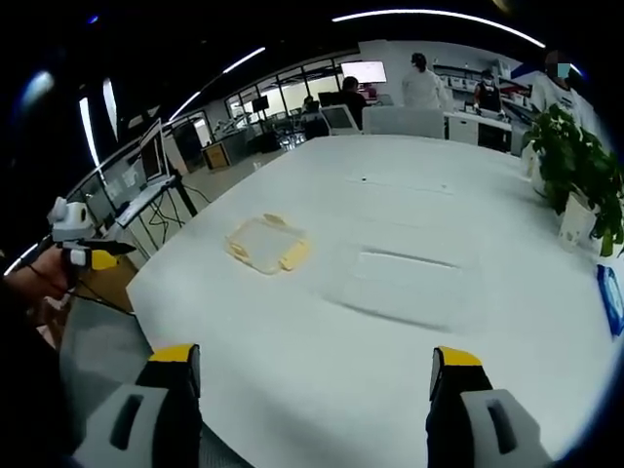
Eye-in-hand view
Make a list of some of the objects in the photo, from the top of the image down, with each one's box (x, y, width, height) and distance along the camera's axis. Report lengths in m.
- computer monitor: [318, 92, 24, 15], 3.860 m
- computer monitor: [252, 96, 17, 16], 3.727 m
- office chair: [320, 104, 42, 32], 1.918 m
- office chair: [363, 106, 82, 33], 0.895 m
- computer monitor: [140, 119, 29, 64], 0.571 m
- wooden cabinet: [204, 142, 25, 28], 4.465 m
- clear plastic container: [226, 214, 83, 61], 0.387 m

